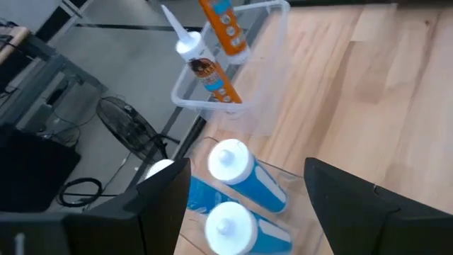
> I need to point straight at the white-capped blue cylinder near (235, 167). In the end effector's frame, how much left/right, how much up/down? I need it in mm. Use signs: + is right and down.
[-3, 62]
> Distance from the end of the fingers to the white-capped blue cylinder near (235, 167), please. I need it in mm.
128
